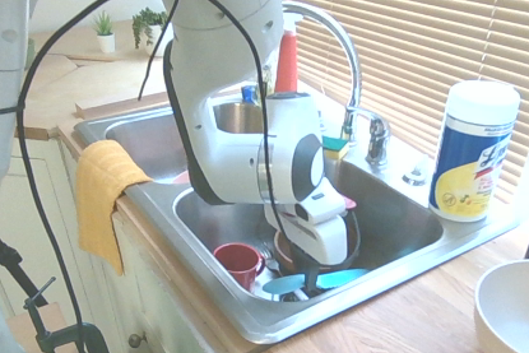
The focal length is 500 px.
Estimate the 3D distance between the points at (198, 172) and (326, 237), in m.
0.21
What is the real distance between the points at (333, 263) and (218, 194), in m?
0.21
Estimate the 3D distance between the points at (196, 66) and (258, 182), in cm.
18.1
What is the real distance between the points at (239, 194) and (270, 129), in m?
0.10
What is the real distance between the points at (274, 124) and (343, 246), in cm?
21.6
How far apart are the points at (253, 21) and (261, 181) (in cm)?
21.6
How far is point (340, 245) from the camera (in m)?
0.76
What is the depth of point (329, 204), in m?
0.74
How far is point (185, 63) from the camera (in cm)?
52.2
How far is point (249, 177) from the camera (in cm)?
65.9
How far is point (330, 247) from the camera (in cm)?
75.5
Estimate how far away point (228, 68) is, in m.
0.52
